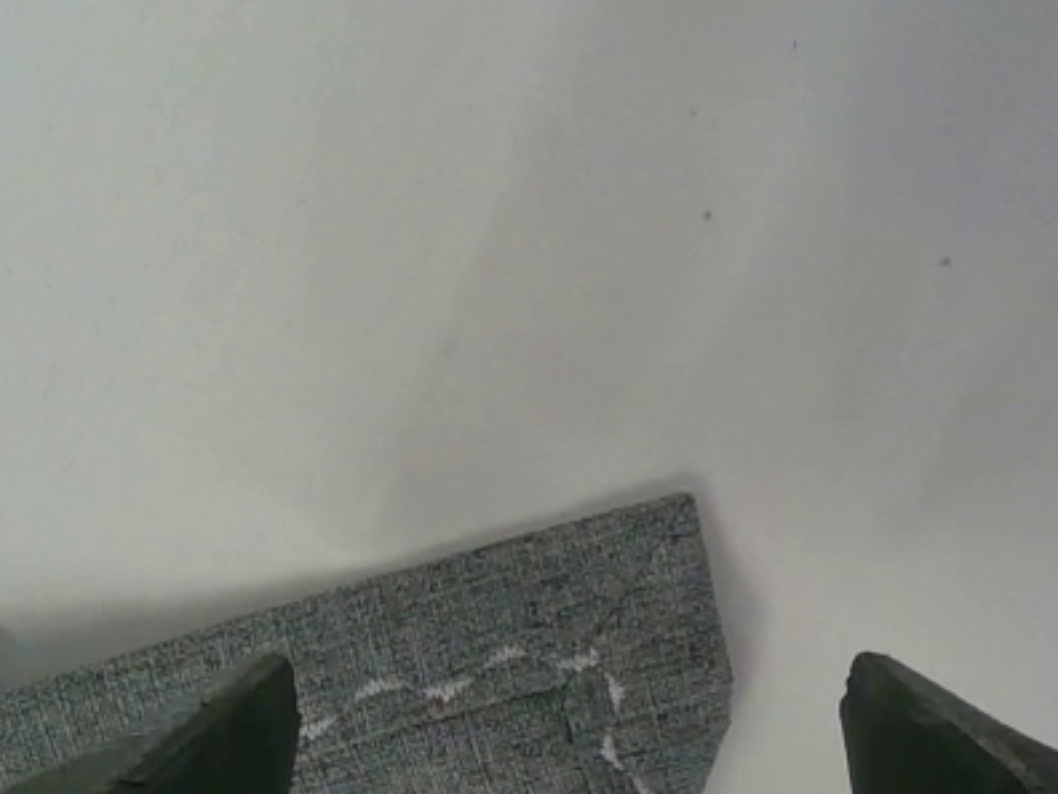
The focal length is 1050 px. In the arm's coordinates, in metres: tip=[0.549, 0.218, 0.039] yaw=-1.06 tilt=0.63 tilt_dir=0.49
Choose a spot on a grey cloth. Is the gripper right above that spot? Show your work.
Grey cloth: at (514, 701)
Going straight down, the gripper lands at: (564, 615)
Offset right in the picture ~ -0.009 m
Offset up in the picture ~ -0.016 m
Picture right, in the arm's axes = (cos(yaw), sin(yaw)) = (cos(-1.06), sin(-1.06)) = (0.489, -0.872)
Picture up, in the arm's axes = (-sin(yaw), cos(yaw)) = (0.872, 0.489)
Move = offset right * picture right + offset up * picture up = -0.009 * (0.489, -0.872) + (-0.016) * (0.872, 0.489) = (-0.018, 0.000) m
New position = tip + move = (0.549, 0.218) + (-0.018, 0.000) = (0.531, 0.218) m
Length of the move = sqrt((-0.018)**2 + 0.000**2) = 0.018 m
Lined up (within 0.02 m)? 0.018 < 0.02, so yes
